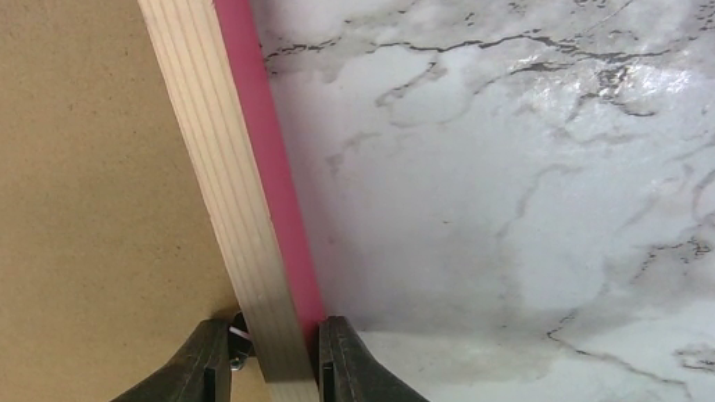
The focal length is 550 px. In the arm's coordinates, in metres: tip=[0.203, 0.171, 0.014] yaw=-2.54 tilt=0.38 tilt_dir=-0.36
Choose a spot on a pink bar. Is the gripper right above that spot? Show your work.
Pink bar: pixel (256, 71)
Where the gripper would land: (278, 329)
Gap right in the picture ~ -0.004 m
Gap up in the picture ~ 0.068 m
Picture right, in the arm's axes = (cos(yaw), sin(yaw)) = (cos(-2.54), sin(-2.54)) = (-0.824, -0.566)
Picture up, in the arm's axes = (-sin(yaw), cos(yaw)) = (0.566, -0.824)
Move = gap right * picture right + gap up * picture up = -0.004 * (-0.824, -0.566) + 0.068 * (0.566, -0.824) = (0.042, -0.054) m
Target = tip + move = (0.203, 0.171) + (0.042, -0.054) = (0.245, 0.117) m
Length of the move = sqrt(0.042**2 + (-0.054)**2) = 0.068 m
Lined up (within 0.02 m)? 0.068 >= 0.02, so no
